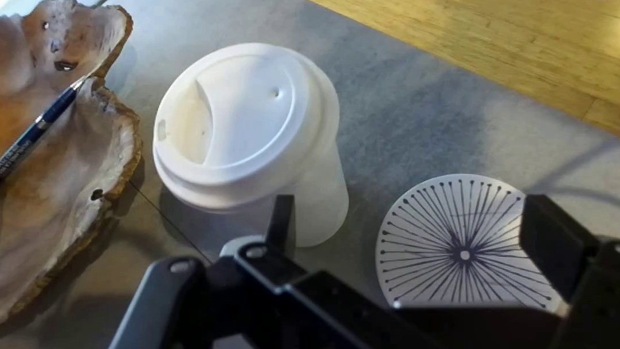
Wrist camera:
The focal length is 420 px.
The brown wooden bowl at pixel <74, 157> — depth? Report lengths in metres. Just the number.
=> 0.353
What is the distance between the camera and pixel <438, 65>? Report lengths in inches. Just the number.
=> 12.1
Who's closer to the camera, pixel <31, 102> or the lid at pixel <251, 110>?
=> lid at pixel <251, 110>
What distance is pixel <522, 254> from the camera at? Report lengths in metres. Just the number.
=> 0.228
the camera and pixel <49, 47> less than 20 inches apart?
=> yes
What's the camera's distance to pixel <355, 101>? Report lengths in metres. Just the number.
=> 0.315
